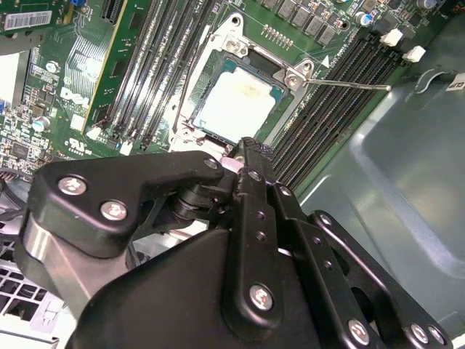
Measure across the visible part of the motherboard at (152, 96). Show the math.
Physical size ≈ 25.7 cm
Edges: (22, 96), (383, 96)
Apparent size = 383 − 22 = 361 px
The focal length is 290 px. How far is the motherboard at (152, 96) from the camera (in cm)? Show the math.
Distance = focal length × physical size ÷ apparent size = 290 × 25.7 ÷ 361 = 20.6 cm
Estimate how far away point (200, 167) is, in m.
0.107
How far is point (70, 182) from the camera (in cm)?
6.9
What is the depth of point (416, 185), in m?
0.161
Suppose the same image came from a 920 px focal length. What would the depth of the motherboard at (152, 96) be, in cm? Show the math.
Distance = focal length × physical size ÷ apparent size = 920 × 25.7 ÷ 361 = 65.5 cm
